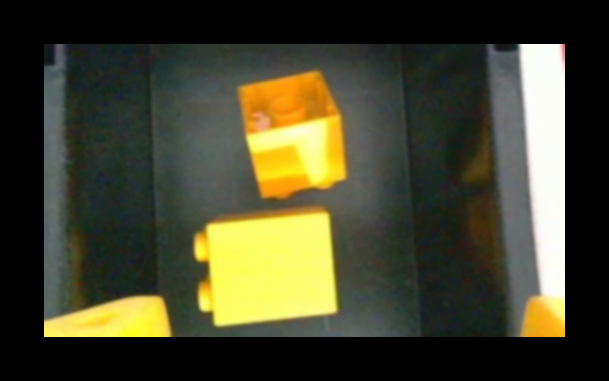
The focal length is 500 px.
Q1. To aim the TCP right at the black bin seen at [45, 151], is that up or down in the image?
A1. up

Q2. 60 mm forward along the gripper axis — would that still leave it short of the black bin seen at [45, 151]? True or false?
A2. false

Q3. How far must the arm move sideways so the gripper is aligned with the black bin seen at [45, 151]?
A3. left by 67 mm

